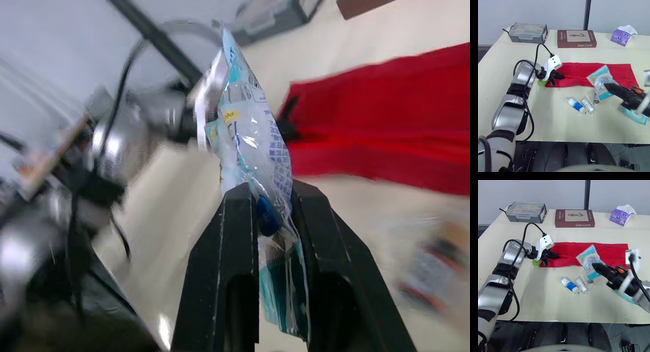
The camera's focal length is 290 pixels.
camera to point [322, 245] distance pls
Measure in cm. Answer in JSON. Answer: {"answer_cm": 6.3}
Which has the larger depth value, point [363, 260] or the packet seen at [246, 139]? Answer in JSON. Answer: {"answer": "packet seen at [246, 139]"}
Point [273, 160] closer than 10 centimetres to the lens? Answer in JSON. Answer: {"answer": true}
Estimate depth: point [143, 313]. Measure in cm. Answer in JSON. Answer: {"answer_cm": 38.4}
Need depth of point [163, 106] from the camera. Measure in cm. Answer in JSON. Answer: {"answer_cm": 30.5}
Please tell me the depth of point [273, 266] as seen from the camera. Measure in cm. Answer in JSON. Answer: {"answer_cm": 8.2}
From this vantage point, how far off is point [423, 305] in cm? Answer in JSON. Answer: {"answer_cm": 17.8}
